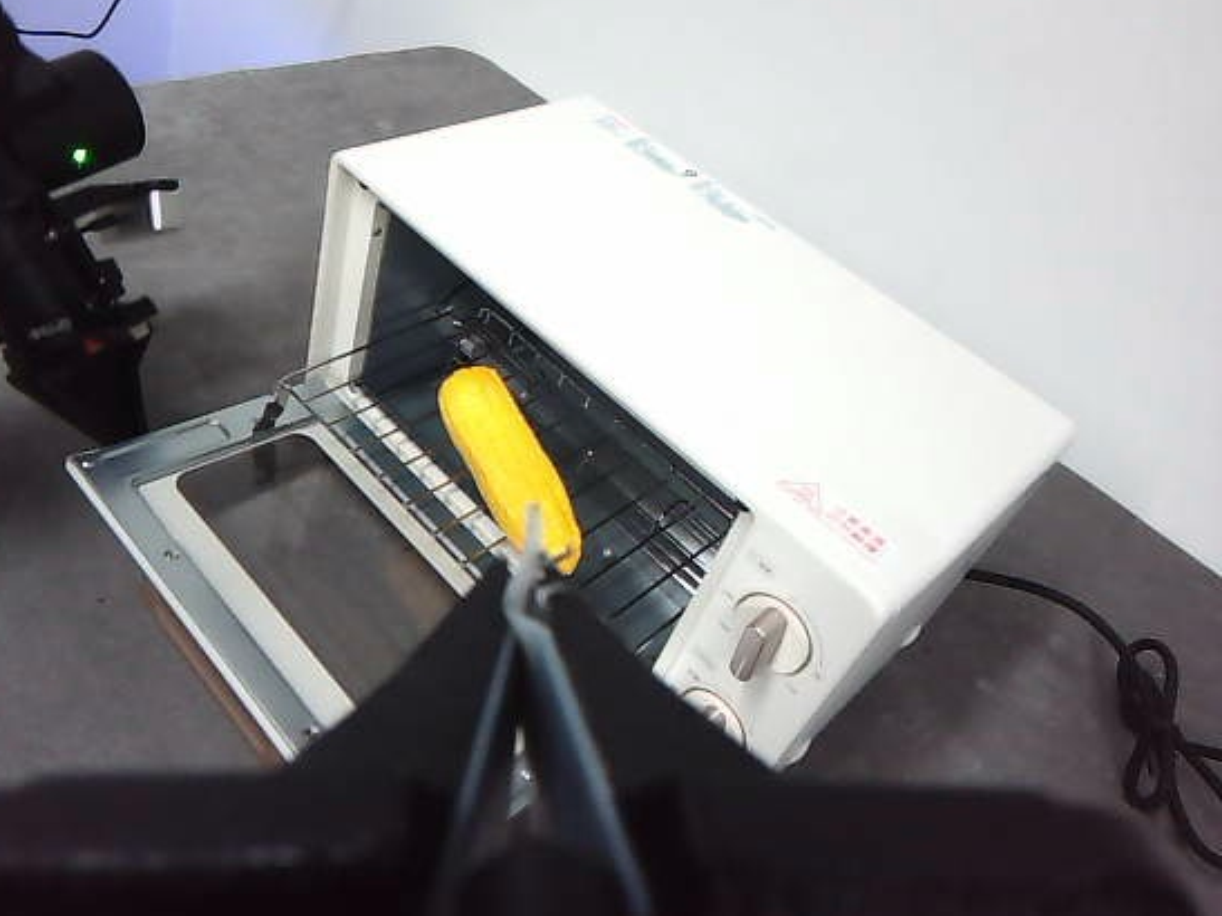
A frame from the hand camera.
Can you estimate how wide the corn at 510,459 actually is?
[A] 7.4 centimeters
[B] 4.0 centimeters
[B]

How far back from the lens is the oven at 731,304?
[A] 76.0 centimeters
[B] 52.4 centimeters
[B]

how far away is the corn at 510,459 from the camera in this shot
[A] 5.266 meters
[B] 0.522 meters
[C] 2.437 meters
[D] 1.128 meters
[B]

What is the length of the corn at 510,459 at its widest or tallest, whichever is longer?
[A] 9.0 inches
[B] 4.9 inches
[B]

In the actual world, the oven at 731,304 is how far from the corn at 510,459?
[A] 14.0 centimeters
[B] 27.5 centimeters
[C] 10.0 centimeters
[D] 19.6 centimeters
[A]

